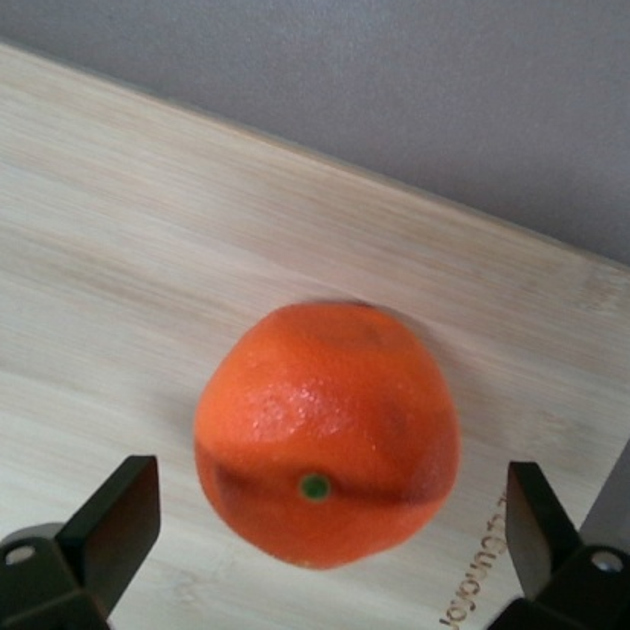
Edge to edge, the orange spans 3 inches.
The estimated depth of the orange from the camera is 6 inches.
